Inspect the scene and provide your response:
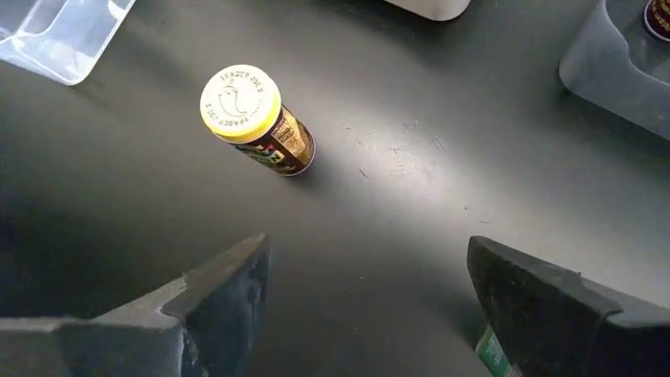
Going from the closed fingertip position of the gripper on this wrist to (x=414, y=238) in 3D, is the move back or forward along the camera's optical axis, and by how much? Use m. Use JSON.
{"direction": "forward", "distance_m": 0.176}

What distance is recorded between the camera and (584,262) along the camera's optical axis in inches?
10.11

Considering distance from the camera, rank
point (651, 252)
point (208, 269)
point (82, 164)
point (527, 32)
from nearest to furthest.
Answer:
1. point (208, 269)
2. point (651, 252)
3. point (527, 32)
4. point (82, 164)

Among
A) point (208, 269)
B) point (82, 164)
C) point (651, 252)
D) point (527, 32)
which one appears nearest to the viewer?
point (208, 269)

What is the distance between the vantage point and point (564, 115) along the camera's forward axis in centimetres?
27.9

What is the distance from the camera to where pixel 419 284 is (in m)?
0.28

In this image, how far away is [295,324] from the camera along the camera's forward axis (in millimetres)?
292

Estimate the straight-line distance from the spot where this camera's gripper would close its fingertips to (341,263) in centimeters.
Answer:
19.0

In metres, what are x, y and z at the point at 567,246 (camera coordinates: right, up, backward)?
(0.178, -0.044, -0.261)

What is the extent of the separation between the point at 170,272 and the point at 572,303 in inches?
13.23

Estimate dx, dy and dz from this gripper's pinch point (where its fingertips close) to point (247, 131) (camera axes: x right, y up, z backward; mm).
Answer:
(-67, 55, -100)

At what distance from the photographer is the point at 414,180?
0.966ft

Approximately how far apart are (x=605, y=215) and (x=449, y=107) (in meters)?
0.15

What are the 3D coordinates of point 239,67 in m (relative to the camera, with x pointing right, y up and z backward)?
(-0.064, 0.079, -0.219)

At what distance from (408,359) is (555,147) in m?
0.21

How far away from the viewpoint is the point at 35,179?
14.84 inches

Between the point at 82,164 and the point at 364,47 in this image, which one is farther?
the point at 82,164

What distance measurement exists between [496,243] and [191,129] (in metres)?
0.33

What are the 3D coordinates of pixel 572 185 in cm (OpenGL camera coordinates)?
(18.6, 0.4, -26.9)

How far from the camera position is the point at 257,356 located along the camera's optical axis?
0.29m

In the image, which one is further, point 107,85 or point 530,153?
point 107,85

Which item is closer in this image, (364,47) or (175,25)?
(364,47)

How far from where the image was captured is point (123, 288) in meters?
0.33

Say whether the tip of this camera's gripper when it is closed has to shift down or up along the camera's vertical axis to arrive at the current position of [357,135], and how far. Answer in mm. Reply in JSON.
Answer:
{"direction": "up", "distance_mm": 69}

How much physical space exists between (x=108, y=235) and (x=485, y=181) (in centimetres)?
36.7

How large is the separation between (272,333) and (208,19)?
33.3cm

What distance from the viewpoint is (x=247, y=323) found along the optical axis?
8.7cm
